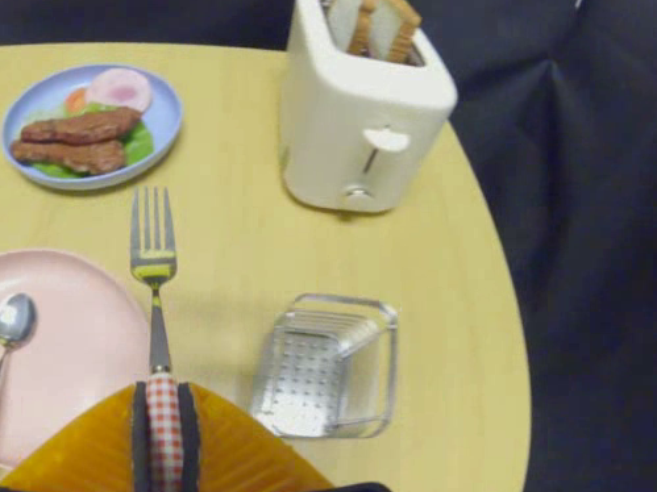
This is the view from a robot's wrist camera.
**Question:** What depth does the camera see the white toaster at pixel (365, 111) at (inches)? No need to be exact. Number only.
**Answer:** 12

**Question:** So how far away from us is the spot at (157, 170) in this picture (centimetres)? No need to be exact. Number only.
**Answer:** 39

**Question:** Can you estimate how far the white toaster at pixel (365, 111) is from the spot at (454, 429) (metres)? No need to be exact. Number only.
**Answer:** 0.30

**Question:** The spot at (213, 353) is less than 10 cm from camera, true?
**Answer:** Nope

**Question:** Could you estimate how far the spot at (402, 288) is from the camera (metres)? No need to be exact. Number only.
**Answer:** 0.39

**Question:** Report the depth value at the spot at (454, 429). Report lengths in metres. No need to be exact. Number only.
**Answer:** 0.32

